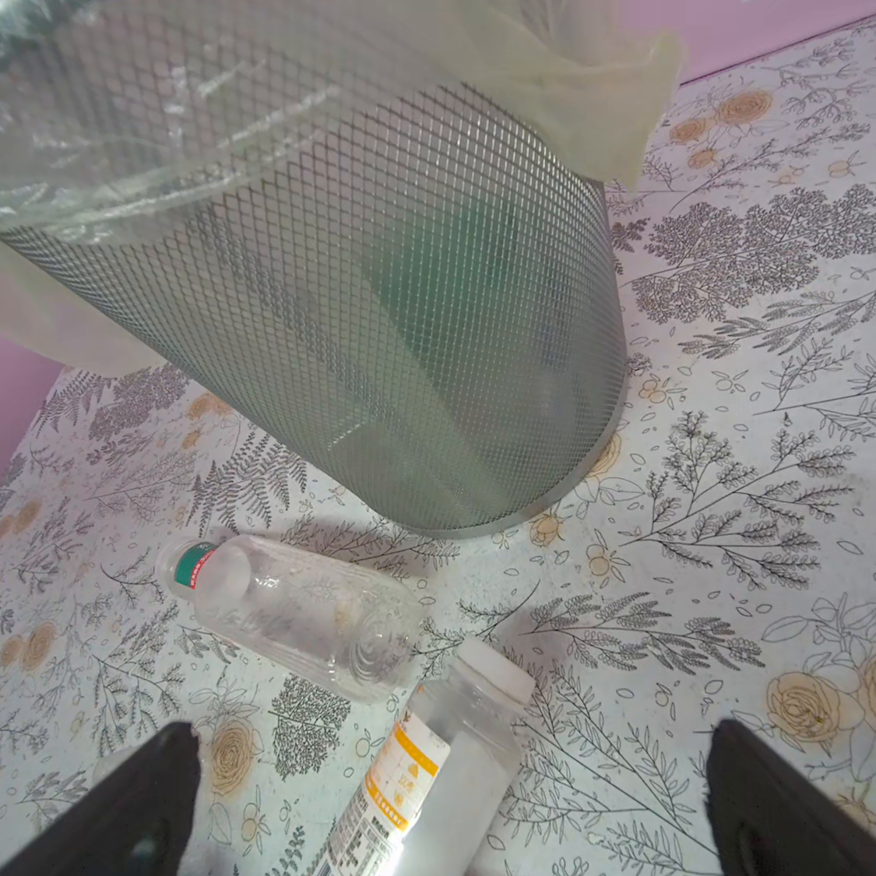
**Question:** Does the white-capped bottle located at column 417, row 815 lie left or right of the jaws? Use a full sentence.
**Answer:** To grasp the white-capped bottle located at column 417, row 815, the jaws have to slide left.

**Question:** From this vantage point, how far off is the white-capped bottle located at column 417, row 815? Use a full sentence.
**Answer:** In camera coordinates, the white-capped bottle located at column 417, row 815 has a depth of 21.9 cm.

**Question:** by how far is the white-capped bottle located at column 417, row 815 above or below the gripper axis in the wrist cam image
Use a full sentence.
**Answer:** In tool coordinates, the vertical delta from the gripper's pointing axis to the white-capped bottle located at column 417, row 815 is 13.5 cm down.

